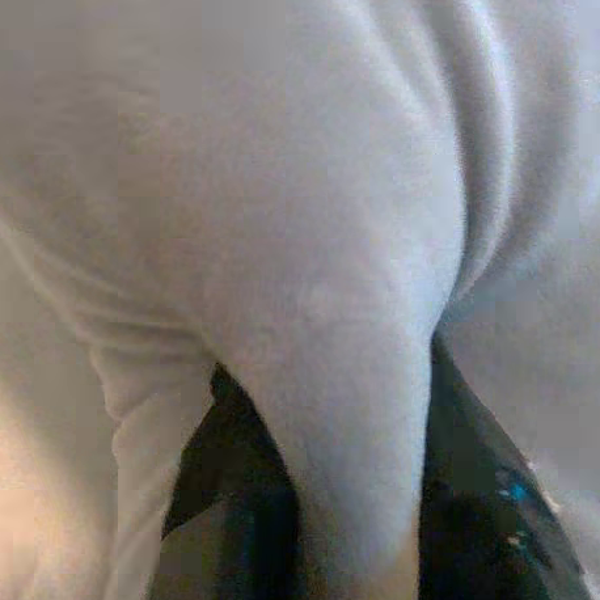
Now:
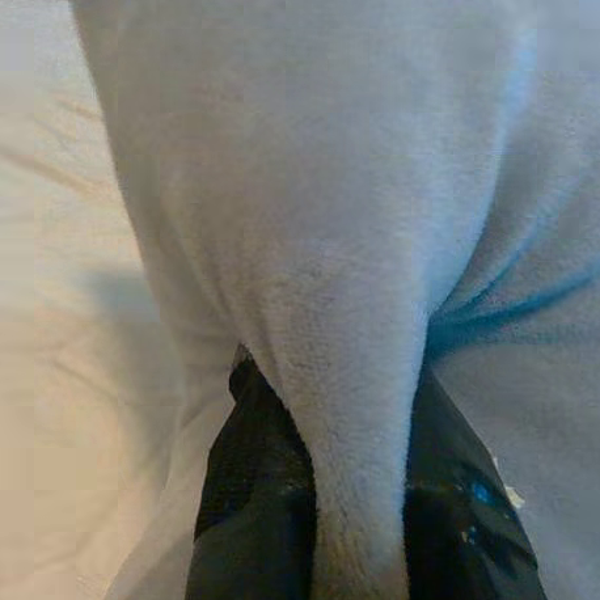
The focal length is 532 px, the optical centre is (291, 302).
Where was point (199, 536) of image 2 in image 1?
on the gripper
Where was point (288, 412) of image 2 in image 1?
moved
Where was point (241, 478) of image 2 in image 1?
on the gripper
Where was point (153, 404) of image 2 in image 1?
out of view
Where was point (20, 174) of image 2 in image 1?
out of view
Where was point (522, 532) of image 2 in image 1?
on the gripper
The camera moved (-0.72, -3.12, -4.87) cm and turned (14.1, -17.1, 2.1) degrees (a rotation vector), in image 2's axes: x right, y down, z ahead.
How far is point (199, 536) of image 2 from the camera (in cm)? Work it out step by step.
In image 1: it moves with the camera, so can't triangulate
Estimated depth ≈ 6.1 cm
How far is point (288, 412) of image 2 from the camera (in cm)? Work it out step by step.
In image 1: it moved, so can't triangulate
Estimated depth ≈ 6.3 cm
